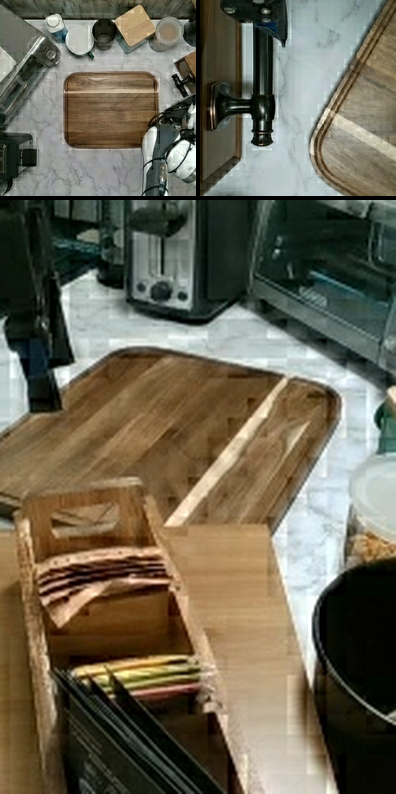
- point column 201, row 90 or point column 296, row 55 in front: Point column 201, row 90.
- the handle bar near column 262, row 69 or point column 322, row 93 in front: The handle bar near column 262, row 69.
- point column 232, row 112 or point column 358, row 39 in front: Point column 232, row 112.
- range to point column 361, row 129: 33 cm.
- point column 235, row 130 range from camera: 33 cm.
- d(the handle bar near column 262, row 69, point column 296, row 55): 9 cm.
